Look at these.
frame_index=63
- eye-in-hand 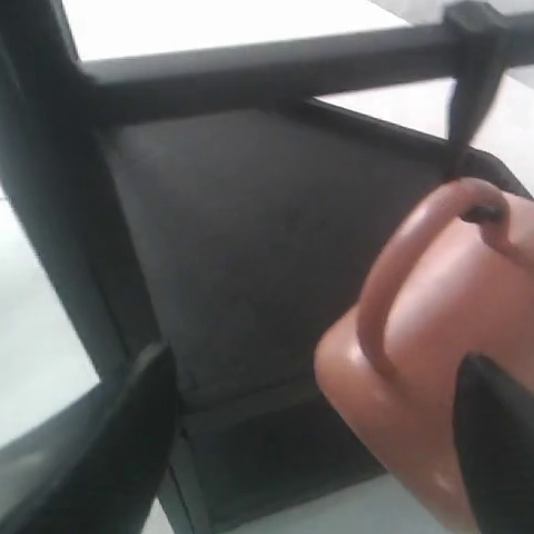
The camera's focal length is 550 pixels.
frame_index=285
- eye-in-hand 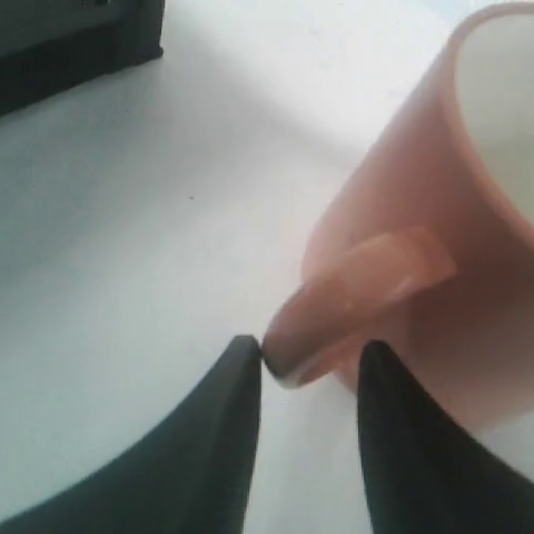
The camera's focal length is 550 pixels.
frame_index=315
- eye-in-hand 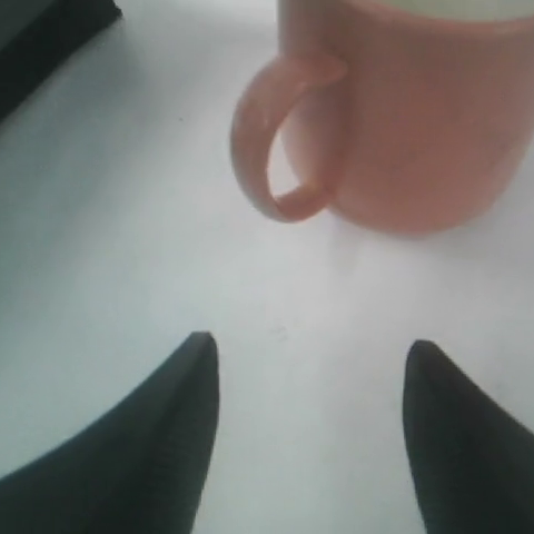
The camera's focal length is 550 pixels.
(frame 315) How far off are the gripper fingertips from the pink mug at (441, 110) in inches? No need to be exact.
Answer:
3 inches.
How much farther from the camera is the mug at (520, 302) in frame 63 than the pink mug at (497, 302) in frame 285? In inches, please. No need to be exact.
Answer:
2 inches.
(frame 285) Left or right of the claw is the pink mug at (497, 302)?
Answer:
Right.
